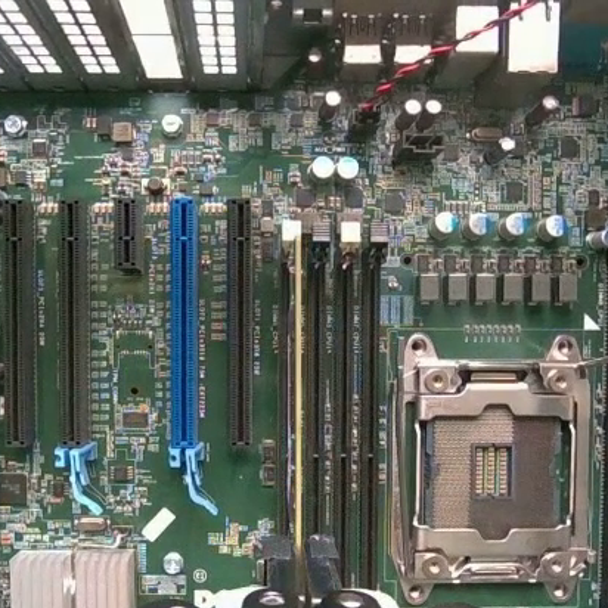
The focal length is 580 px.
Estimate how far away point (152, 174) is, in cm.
21.6
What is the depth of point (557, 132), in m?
0.22
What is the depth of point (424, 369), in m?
0.21
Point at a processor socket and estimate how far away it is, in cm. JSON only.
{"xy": [495, 465], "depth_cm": 21.9}
